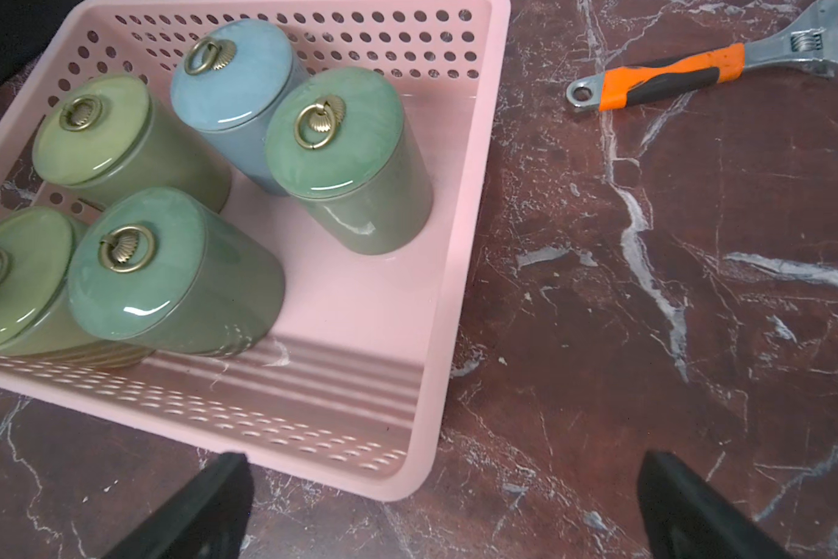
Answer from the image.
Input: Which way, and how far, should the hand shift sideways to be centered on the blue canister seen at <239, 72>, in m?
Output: Left by 0.121 m.
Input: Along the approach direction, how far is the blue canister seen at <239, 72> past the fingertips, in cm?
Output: Approx. 19.3 cm.
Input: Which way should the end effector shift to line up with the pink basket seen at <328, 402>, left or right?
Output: Left.
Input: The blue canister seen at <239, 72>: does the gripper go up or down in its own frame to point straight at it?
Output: Up.
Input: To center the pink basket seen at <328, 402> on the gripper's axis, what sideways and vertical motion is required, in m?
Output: Left by 0.073 m, down by 0.112 m.
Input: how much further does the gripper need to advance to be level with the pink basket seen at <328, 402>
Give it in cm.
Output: Approx. 12.3 cm.
